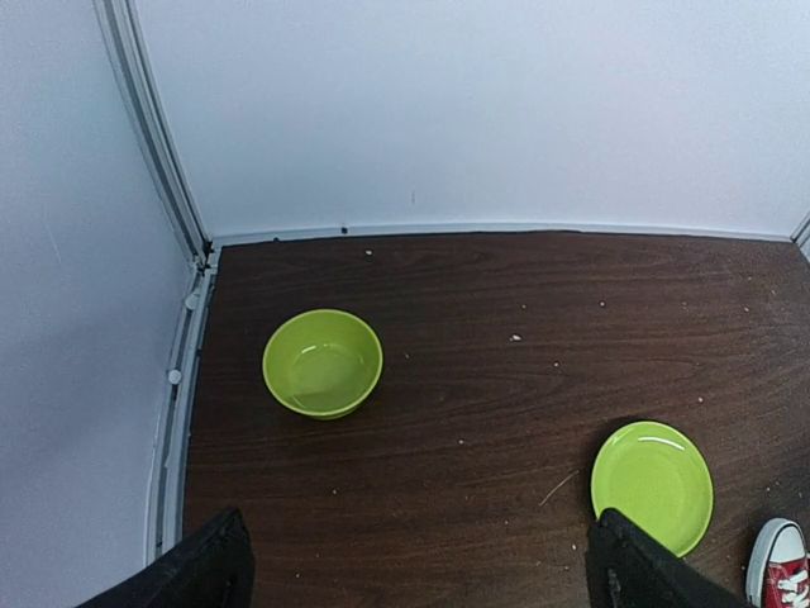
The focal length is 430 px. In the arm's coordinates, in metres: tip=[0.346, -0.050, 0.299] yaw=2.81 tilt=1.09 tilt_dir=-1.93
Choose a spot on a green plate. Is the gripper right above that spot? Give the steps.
Green plate: pixel (651, 471)
Spot straight below the gripper: (401, 583)
Gap right in the image ≈ 0.259 m
Gap up in the image ≈ 0.095 m
Image right, in the arm's axes = (cos(yaw), sin(yaw)) = (cos(2.81), sin(2.81)) = (-0.946, 0.326)
Image up, in the arm's axes = (-sin(yaw), cos(yaw)) = (-0.326, -0.946)
Move = gap right · image right + gap up · image up = 0.259 · (-0.946, 0.326) + 0.095 · (-0.326, -0.946) = (-0.276, -0.005) m
Goal = tip + move = (0.346, -0.050) + (-0.276, -0.005) = (0.070, -0.055) m
Length of the move = √((-0.276)² + (-0.005)²) = 0.276 m
Lined up (within 0.02 m)? 0.276 ≥ 0.02, so no
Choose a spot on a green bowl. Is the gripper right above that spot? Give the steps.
Green bowl: pixel (322, 361)
Spot straight below the gripper: (401, 583)
Gap right in the image ≈ -0.087 m
Gap up in the image ≈ 0.212 m
Image right, in the arm's axes = (cos(yaw), sin(yaw)) = (cos(2.81), sin(2.81)) = (-0.946, 0.326)
Image up, in the arm's axes = (-sin(yaw), cos(yaw)) = (-0.326, -0.946)
Move = gap right · image right + gap up · image up = -0.087 · (-0.946, 0.326) + 0.212 · (-0.326, -0.946) = (0.013, -0.229) m
Goal = tip + move = (0.346, -0.050) + (0.013, -0.229) = (0.359, -0.279) m
Length of the move = √(0.013² + (-0.229)²) = 0.229 m
Lined up (within 0.02 m)? 0.229 ≥ 0.02, so no
